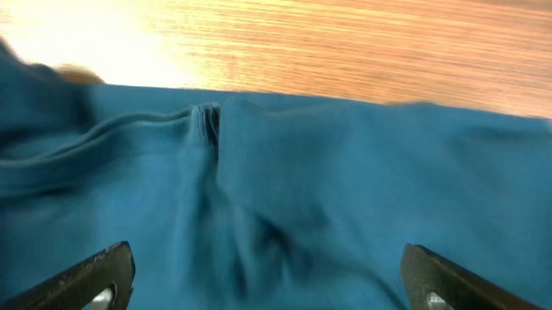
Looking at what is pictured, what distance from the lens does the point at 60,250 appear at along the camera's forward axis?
169 millimetres

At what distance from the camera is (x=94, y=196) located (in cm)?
17.2

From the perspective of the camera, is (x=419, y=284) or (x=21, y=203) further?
(x=21, y=203)

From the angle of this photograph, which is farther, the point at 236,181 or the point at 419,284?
the point at 236,181

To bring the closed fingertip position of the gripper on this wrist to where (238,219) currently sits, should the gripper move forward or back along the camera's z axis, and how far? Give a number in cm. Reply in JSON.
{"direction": "forward", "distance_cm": 6.4}

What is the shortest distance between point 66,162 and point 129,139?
4.0cm

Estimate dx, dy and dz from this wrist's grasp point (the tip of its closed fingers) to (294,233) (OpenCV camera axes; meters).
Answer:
(0.012, 0.011, 0.065)

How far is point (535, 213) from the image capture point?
5.98 inches

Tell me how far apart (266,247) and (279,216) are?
1.9 centimetres

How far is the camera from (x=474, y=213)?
155 millimetres

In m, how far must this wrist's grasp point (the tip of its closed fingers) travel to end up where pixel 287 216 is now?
0.064

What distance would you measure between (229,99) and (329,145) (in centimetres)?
6.4

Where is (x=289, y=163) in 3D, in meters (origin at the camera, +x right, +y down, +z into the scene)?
(0.009, 0.005, 0.159)

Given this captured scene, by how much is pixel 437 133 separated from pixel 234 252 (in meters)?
0.134

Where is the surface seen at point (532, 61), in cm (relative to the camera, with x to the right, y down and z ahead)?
(14.8, -5.3, 15.9)

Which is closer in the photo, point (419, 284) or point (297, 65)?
point (419, 284)

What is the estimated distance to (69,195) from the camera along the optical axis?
0.171 metres

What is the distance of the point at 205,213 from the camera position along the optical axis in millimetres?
162

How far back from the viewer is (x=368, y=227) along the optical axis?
15.6 cm

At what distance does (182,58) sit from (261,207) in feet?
0.335

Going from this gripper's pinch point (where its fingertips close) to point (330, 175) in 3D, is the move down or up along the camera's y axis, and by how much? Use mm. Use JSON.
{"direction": "up", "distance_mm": 23}

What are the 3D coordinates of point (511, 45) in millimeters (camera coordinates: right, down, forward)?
(137, -63, 160)

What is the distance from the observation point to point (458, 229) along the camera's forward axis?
15.5 cm

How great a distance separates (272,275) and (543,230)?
151 mm

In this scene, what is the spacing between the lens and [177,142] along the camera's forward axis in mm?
167
